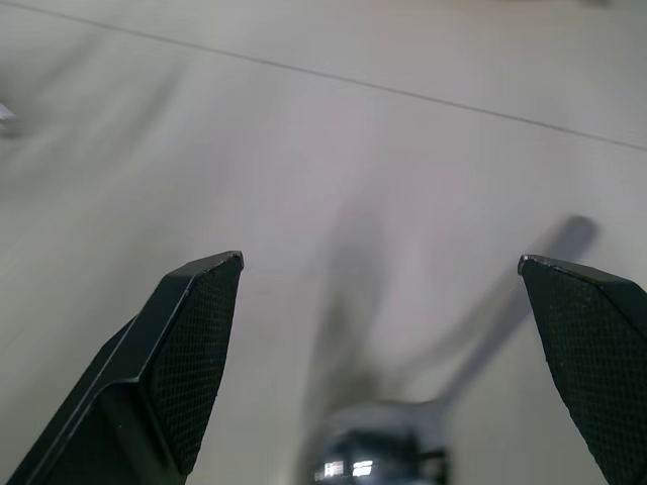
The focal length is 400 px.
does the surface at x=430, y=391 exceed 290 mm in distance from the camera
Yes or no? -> no
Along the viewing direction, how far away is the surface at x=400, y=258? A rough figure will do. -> 171 mm, roughly.
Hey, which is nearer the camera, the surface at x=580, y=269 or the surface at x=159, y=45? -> Should be the surface at x=580, y=269.
